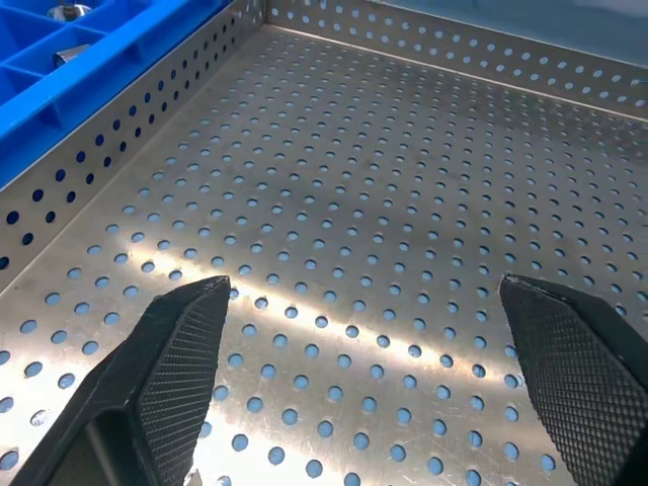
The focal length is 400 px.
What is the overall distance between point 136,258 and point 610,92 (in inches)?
17.23

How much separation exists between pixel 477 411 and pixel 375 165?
17.8cm

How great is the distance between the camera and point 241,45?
1.252 feet

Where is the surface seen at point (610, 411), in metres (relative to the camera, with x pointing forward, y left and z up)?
(0.065, -0.047, -0.027)

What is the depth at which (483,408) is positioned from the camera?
19.4 cm

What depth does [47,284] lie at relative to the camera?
20.7cm

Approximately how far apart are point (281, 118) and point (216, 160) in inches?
2.77

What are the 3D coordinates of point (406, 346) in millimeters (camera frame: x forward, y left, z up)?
(209, -45, -54)

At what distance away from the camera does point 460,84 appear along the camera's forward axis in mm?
390

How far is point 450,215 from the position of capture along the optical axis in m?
0.27

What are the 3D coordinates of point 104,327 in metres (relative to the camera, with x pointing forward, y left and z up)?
(0.196, 0.105, -0.041)

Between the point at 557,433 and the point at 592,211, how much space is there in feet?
0.90

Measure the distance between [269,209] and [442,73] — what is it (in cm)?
25.5

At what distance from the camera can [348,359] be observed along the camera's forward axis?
0.20 metres

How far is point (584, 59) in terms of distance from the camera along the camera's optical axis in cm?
36.8

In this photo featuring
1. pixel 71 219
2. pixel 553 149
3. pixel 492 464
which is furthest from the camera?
pixel 553 149

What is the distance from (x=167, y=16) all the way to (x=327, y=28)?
183 mm

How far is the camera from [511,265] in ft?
0.83

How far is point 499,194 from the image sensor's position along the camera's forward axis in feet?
0.96

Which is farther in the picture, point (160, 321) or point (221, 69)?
point (221, 69)

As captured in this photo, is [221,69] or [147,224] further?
[221,69]

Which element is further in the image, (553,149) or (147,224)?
(553,149)

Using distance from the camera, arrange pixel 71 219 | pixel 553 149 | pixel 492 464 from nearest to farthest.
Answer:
pixel 492 464, pixel 71 219, pixel 553 149
